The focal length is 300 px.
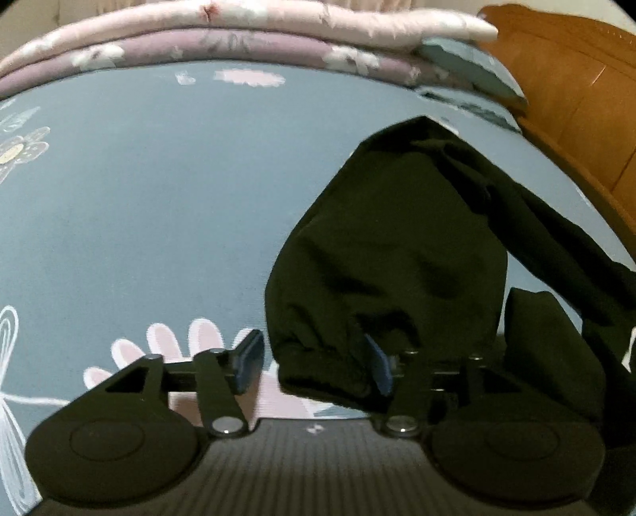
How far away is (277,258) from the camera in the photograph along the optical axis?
0.17m

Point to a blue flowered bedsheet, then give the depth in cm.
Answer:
[139, 206], 19.5 cm

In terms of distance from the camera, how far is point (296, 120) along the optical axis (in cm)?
34.9

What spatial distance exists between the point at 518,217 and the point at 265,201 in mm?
231

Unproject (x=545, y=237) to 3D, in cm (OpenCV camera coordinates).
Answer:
(22.5, -2.9, 22.4)

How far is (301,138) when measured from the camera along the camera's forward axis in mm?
313

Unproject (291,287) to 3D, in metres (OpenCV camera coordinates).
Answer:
(-0.012, 0.010, 0.155)

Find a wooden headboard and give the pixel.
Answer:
(576, 91)

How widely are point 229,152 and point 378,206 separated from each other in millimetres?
167

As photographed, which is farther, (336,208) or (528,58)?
(528,58)

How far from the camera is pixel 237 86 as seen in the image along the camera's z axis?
16.91 inches

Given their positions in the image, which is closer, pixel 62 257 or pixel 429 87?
pixel 62 257

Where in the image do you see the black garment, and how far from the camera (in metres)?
(390, 246), 0.166 metres

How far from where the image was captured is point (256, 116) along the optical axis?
1.119 feet

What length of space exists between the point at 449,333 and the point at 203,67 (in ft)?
2.29

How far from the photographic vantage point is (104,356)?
120mm

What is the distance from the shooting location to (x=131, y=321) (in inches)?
5.41

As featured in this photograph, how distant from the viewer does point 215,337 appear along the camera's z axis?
144mm

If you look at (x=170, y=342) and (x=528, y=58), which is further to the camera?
(x=528, y=58)

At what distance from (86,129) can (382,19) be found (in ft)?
2.54
